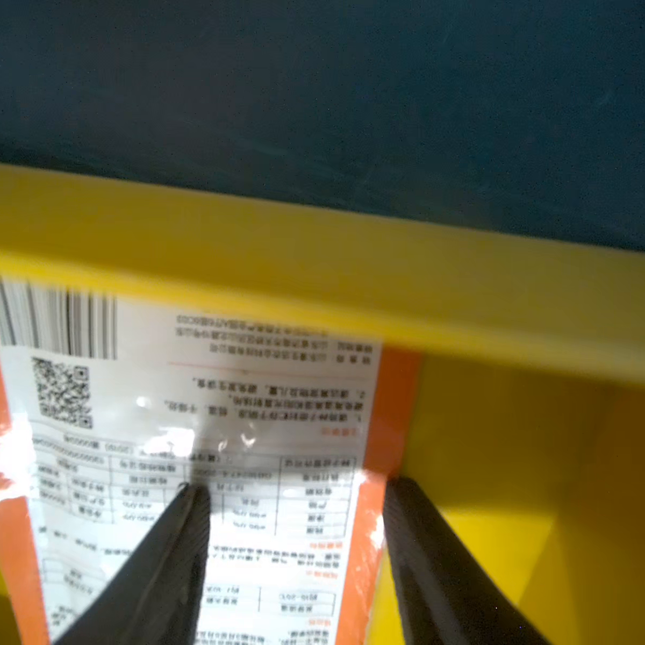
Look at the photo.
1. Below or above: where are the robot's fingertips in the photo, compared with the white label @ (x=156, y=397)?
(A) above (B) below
B
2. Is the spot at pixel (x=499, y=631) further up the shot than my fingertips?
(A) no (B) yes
A
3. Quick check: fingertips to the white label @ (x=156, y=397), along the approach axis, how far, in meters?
0.010 m
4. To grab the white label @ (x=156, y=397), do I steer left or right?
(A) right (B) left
B
